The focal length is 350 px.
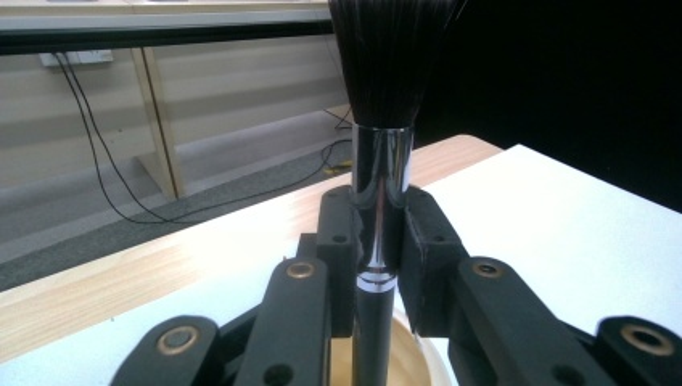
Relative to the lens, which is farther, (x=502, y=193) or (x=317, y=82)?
(x=317, y=82)

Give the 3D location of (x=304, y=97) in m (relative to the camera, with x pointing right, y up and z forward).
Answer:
(-0.172, 0.454, 1.651)

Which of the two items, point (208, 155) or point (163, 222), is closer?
point (163, 222)

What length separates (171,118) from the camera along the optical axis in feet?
4.18

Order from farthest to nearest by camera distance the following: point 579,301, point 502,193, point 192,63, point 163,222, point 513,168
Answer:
point 163,222 > point 192,63 > point 513,168 > point 502,193 > point 579,301

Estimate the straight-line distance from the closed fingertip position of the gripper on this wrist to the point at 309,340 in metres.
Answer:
0.06

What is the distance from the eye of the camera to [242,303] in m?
0.28

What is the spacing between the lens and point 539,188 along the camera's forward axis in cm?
47.2

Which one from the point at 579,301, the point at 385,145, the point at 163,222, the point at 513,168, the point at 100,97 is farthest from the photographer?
the point at 163,222

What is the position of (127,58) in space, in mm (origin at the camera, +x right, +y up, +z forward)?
(-673, 425, 1093)

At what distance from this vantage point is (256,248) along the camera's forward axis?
365 millimetres

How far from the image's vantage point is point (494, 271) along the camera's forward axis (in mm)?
72

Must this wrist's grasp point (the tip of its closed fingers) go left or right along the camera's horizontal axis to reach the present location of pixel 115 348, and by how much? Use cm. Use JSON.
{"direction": "left", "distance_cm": 16.7}

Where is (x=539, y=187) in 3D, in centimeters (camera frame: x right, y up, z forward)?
(27.2, 0.8, 47.5)

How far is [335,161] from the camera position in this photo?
187.8 cm

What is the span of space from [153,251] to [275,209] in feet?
0.45

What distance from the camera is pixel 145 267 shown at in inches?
13.08

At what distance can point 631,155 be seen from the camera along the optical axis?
2.743ft

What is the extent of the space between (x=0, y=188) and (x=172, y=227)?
0.49m

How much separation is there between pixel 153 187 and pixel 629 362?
5.280 feet

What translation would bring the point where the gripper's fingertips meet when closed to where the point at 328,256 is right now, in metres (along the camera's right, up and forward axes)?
(-0.012, -0.006, -0.038)

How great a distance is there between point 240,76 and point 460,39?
83.3 centimetres

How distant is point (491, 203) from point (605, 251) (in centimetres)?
12.6

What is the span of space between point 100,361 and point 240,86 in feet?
4.30

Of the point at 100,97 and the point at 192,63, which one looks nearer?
the point at 100,97

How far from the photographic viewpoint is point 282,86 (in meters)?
1.53

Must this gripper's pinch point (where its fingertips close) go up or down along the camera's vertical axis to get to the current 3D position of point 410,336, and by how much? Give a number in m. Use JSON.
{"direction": "down", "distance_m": 0.060}
